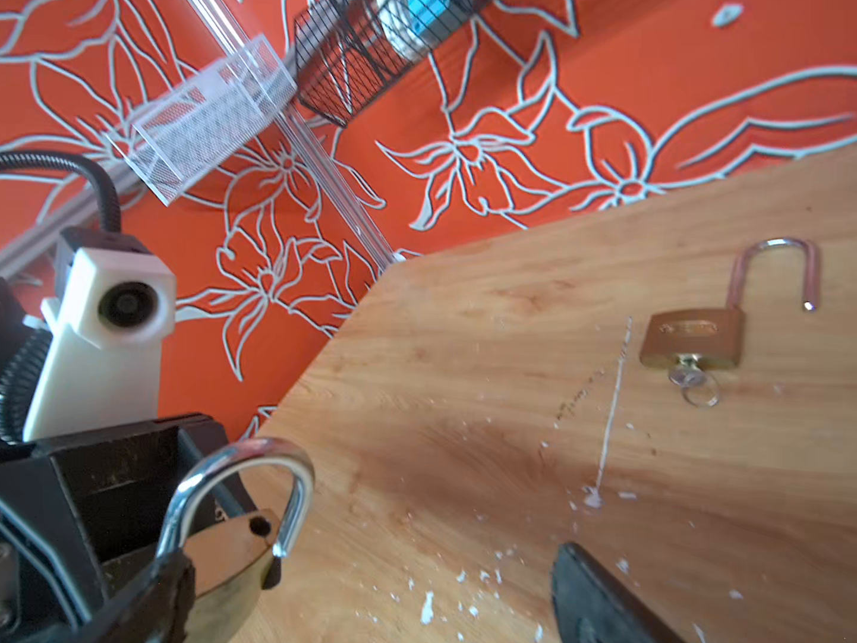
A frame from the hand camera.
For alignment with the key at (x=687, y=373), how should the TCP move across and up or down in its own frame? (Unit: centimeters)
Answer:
right: 23.0 centimeters, then down: 6.5 centimeters
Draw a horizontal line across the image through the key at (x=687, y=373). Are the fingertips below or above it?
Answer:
below
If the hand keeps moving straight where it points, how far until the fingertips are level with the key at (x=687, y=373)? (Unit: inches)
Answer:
7.2 inches
